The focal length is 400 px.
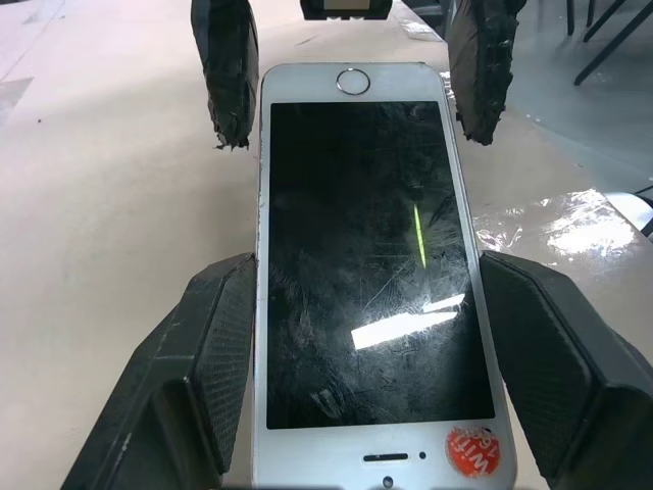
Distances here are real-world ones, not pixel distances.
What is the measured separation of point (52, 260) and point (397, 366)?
0.160 metres

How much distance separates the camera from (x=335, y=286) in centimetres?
9.9

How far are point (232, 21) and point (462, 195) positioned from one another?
0.084m

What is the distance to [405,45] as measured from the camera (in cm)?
29.7

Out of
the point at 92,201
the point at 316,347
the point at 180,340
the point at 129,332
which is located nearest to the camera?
the point at 180,340

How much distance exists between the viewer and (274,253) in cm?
10.3

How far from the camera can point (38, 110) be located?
26.8 cm

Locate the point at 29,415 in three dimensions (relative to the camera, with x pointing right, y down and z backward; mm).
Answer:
(-98, 56, -130)

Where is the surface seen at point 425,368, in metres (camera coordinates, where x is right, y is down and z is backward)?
(0.022, 0.028, -0.092)

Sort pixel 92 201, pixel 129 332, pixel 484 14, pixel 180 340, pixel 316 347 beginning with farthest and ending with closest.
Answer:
pixel 92 201, pixel 129 332, pixel 484 14, pixel 316 347, pixel 180 340

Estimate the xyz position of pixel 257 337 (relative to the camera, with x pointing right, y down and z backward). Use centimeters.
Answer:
(-1.7, 2.2, -9.5)

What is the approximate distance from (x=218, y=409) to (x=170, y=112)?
0.746 ft

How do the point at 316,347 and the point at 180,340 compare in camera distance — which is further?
the point at 316,347

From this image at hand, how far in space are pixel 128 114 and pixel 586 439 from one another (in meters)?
0.277

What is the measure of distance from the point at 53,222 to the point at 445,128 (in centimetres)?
18.2

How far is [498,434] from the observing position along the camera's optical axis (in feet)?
0.283

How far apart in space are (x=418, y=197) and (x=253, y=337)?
5.6 centimetres

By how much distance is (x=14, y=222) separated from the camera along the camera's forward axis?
0.634ft

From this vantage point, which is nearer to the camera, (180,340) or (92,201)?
(180,340)

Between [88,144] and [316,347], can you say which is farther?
[88,144]

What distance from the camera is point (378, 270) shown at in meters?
0.101

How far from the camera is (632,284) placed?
0.150 m

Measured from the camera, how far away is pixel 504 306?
88 millimetres
